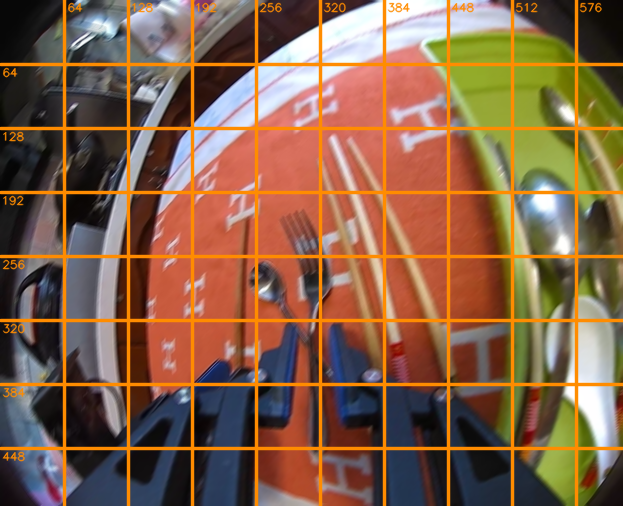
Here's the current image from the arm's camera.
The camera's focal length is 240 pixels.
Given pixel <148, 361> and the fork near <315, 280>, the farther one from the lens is pixel <148, 361>.
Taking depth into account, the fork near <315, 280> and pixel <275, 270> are 0.04 m apart.
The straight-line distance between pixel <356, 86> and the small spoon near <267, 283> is 0.19 m.
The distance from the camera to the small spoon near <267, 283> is 0.17 m.
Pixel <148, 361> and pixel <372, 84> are 0.57 m apart.
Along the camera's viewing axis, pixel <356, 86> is 0.16 m out.
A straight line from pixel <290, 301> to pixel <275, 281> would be 0.02 m long.
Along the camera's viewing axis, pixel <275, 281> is 0.17 m out.
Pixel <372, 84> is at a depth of 0.15 m.
